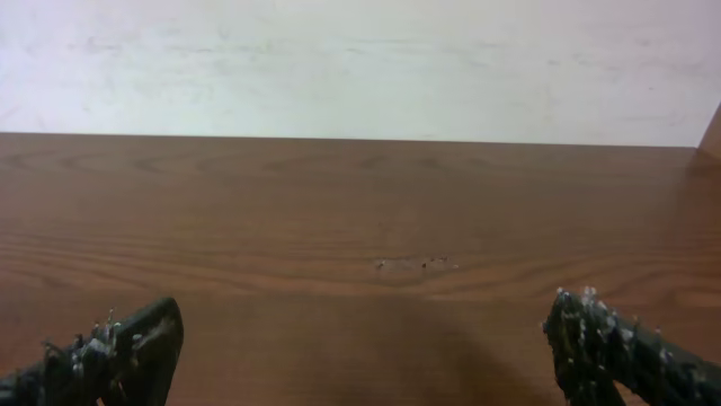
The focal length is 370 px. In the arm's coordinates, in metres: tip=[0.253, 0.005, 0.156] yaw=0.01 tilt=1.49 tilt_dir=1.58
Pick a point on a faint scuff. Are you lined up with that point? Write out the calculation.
Faint scuff: at (415, 265)
Spot straight below the gripper: below the image
Error right in the image ~ 0.053 m
Error up in the image ~ 0.215 m
Image right, in the arm's axes = (cos(yaw), sin(yaw)) = (cos(0.01), sin(0.01)) = (1.000, 0.010)
Image up, in the arm's axes = (-sin(yaw), cos(yaw)) = (-0.010, 1.000)
Move = error right * image right + error up * image up = 0.053 * (1.000, 0.010) + 0.215 * (-0.010, 1.000) = (0.051, 0.216) m
New position = tip + move = (0.253, 0.005) + (0.051, 0.216) = (0.304, 0.221) m
Distance to move = sqrt(0.051**2 + 0.216**2) = 0.222 m
Lined up (within 0.02 m)? 0.222 >= 0.02, so no
